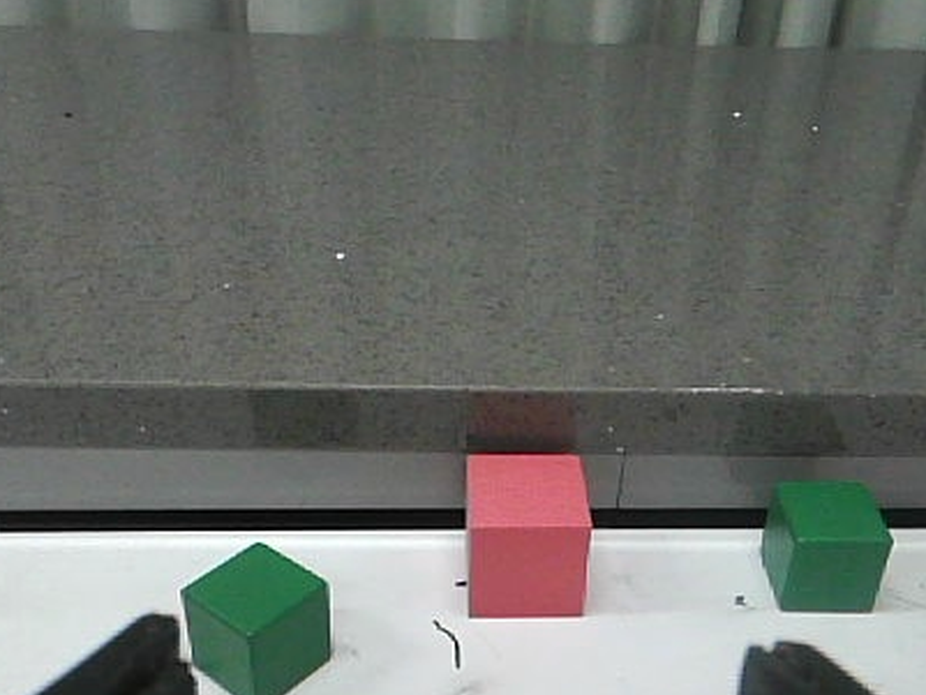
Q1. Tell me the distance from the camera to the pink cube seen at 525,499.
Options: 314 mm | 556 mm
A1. 556 mm

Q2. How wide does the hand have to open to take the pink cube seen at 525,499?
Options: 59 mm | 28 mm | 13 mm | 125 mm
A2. 59 mm

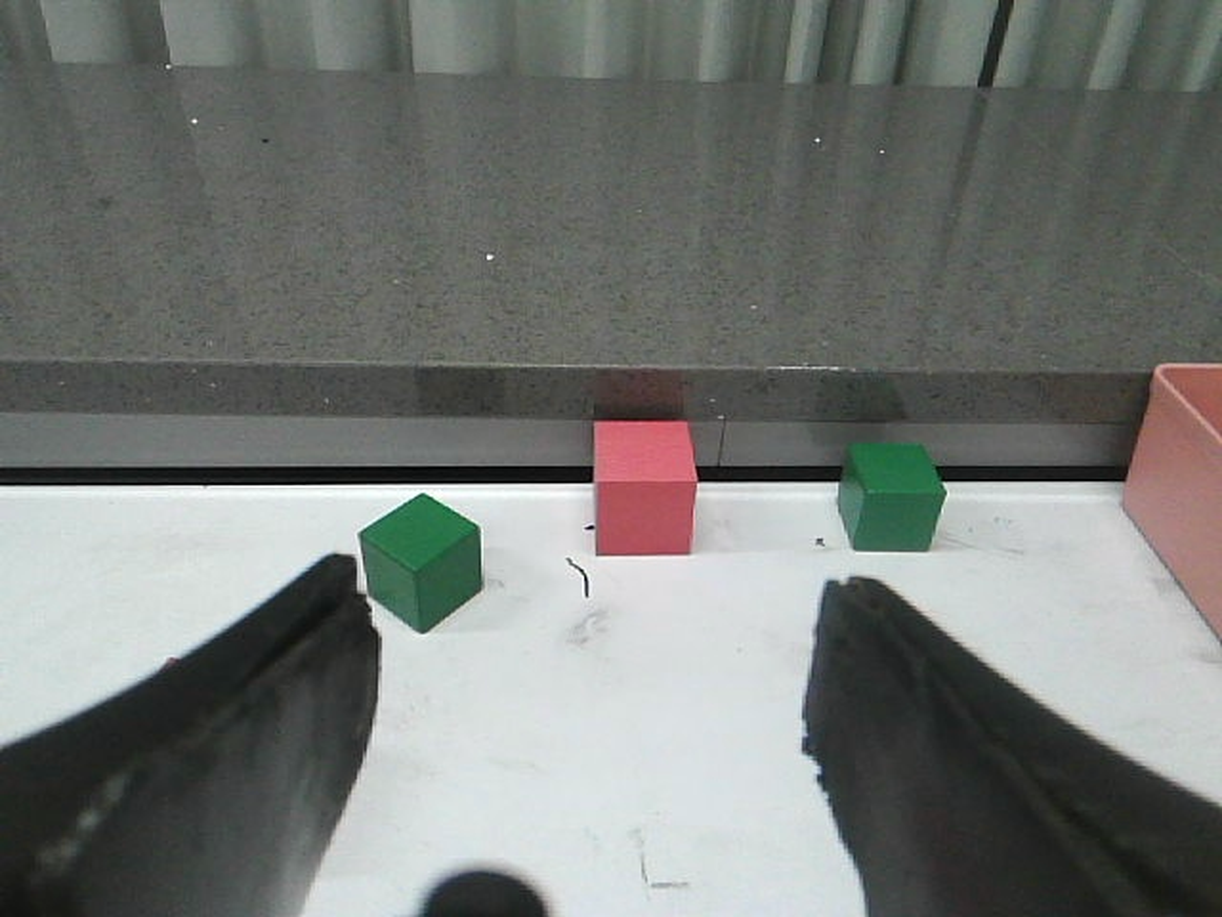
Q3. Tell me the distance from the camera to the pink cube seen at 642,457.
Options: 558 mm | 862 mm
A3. 558 mm

